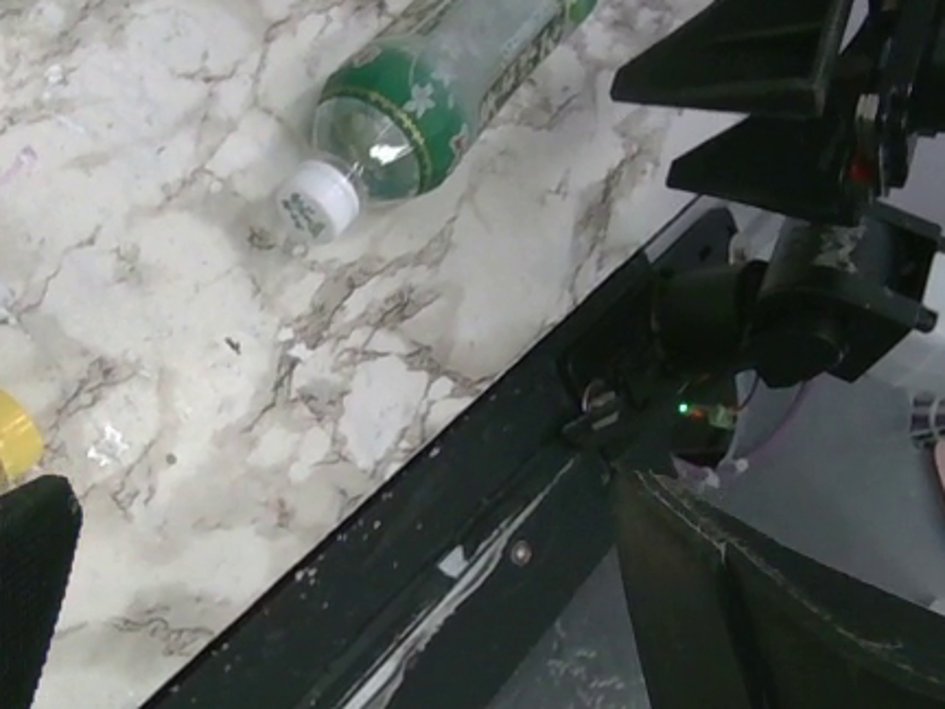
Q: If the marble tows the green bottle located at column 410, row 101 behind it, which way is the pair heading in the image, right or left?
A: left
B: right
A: A
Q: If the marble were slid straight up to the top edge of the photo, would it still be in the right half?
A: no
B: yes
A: A
